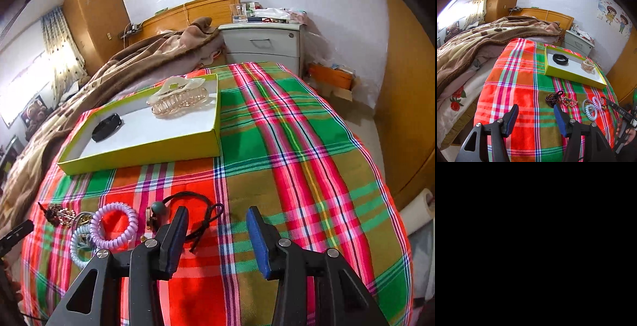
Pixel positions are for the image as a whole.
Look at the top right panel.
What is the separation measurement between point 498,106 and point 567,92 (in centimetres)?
16.9

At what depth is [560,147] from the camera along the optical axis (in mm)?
106

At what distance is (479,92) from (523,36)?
1.417 ft

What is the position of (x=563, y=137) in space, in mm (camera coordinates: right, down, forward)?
(55, 103, 122)

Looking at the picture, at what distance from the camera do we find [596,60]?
3.085 ft

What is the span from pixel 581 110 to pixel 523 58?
0.776 feet

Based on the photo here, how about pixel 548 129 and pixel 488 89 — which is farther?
pixel 488 89

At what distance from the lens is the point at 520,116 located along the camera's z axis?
13.3 cm

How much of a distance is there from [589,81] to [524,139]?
0.827 ft

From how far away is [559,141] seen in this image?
0.377ft

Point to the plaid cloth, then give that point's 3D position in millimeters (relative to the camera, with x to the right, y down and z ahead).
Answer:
[518, 77], at (-44, -21, 189)

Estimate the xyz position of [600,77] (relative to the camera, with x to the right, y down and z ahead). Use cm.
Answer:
(30.2, -4.1, 26.2)

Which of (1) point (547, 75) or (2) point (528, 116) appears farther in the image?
(1) point (547, 75)

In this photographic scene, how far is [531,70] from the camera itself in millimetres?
217

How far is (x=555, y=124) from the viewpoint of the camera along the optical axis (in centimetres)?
13.7

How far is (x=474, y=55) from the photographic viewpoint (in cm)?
24.7

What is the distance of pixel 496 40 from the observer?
312mm

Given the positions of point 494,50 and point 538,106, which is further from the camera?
point 494,50
